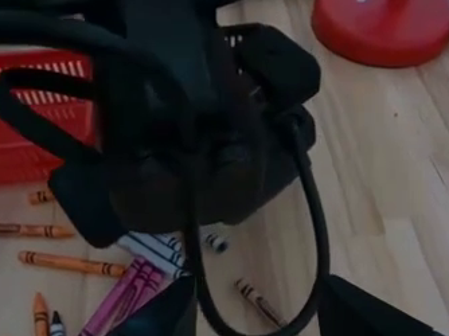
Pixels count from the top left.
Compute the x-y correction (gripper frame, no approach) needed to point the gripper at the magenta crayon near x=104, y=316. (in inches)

3.5 inches to the left; 4.5 inches down.

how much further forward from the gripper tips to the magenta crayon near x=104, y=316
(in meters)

0.163 meters.

